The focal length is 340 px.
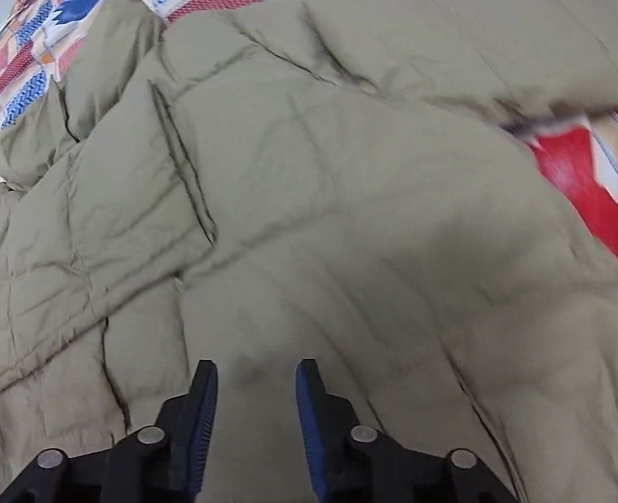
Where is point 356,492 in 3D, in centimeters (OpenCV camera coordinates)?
(1.3, 5.3, 6.2)

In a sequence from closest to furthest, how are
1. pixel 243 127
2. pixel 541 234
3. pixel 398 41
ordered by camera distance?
pixel 541 234, pixel 398 41, pixel 243 127

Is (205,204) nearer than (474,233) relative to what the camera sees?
No

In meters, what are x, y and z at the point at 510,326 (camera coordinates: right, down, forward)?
(0.080, 0.026, 0.114)

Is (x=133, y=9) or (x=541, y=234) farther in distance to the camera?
(x=133, y=9)

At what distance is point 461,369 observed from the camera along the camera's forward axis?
11.9cm

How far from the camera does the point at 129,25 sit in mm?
202

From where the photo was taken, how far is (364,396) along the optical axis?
0.417 ft

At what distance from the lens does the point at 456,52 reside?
5.31 inches

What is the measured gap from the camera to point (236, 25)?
0.657 ft

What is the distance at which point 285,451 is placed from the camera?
0.124 meters

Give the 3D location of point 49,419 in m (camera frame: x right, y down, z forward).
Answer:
(-0.182, 0.118, 0.167)

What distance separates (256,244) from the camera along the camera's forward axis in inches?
6.14

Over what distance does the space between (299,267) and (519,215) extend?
0.096m

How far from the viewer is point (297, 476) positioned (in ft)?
0.390

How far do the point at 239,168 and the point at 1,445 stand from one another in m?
0.322

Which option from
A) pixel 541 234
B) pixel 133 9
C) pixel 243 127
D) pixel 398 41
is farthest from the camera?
pixel 133 9

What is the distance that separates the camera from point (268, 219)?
158 millimetres

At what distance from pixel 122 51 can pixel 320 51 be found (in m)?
0.158

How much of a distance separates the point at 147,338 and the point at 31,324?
0.120 m

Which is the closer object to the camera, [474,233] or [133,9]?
[474,233]

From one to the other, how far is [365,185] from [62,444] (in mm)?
246

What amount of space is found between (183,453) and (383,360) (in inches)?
3.37
